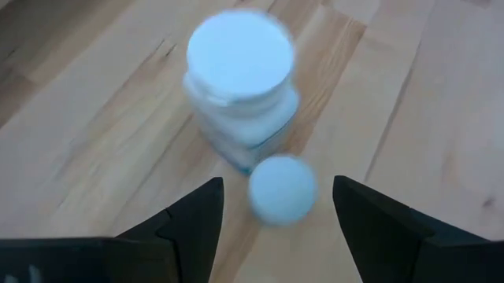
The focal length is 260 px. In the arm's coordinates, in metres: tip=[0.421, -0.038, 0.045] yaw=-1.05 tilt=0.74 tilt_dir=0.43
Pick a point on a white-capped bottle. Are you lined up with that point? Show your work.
White-capped bottle: at (239, 86)
Spot straight below the gripper: (277, 188)
Offset right in the picture ≈ -0.018 m
Offset up in the picture ≈ 0.027 m
Picture right, in the arm's axes = (cos(yaw), sin(yaw)) = (cos(-1.05), sin(-1.05)) = (0.498, -0.867)
Picture up, in the arm's axes = (-sin(yaw), cos(yaw)) = (0.867, 0.498)
Move = offset right × picture right + offset up × picture up = -0.018 × (0.498, -0.867) + 0.027 × (0.867, 0.498) = (0.014, 0.029) m
Goal = tip + move = (0.421, -0.038) + (0.014, 0.029) = (0.435, -0.009) m
Length of the move = √(0.014² + 0.029²) = 0.032 m
Lined up (within 0.02 m)? 0.032 ≥ 0.02, so no
